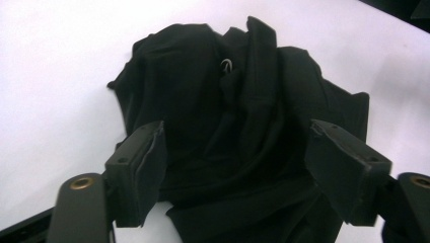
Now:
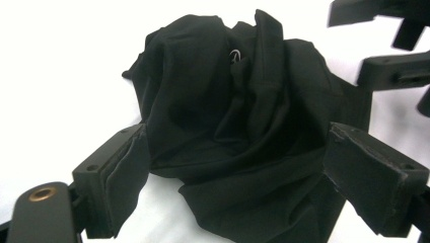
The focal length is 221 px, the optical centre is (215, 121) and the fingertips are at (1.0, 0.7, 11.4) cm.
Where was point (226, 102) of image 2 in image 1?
[216, 118]
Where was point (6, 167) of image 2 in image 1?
out of view
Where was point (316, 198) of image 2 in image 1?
[311, 221]
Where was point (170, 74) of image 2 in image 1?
[154, 92]
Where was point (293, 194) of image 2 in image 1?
[288, 219]
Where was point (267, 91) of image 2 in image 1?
[259, 107]
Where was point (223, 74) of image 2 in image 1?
[212, 88]
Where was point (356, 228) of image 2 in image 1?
out of view
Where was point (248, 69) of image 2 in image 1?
[240, 83]
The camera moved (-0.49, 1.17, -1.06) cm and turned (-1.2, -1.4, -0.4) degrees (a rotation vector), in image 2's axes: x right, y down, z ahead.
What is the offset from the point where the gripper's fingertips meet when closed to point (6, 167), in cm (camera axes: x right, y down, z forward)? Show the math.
Same point in image 1: out of view, so can't triangulate
Depth by eye ≈ 15.3 cm
Right of the camera = (x - centre x) · depth / focal length = (6 - 215) · 15.3 / 221 = -14.5 cm
Down from the camera = (y - centre y) · depth / focal length = (167 - 121) · 15.3 / 221 = 3.2 cm
Offset = (right, down, depth) - fingertips = (-14.5, 3.2, 15.3) - (1.0, 0.7, 11.4) = (-15.5, 2.5, 3.9) cm
Is that point where the fingertips would close? no
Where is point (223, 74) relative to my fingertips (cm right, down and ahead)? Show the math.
Same point in image 1: (212, 88)
Lens distortion: small
Without the rotation = (212, 88) rotated by (1.2, 1.4, 0.4) degrees = (218, 83)
Shift in y = 83 - 74 = 9 px, too small to triangulate
Depth by eye ≈ 14.8 cm
Right of the camera = (x - centre x) · depth / focal length = (223 - 215) · 14.8 / 221 = 0.5 cm
Down from the camera = (y - centre y) · depth / focal length = (74 - 121) · 14.8 / 221 = -3.1 cm
Offset = (right, down, depth) - fingertips = (0.5, -3.1, 14.8) - (1.0, 0.7, 11.4) = (-0.5, -3.8, 3.4) cm
Is that point where the fingertips would close? no
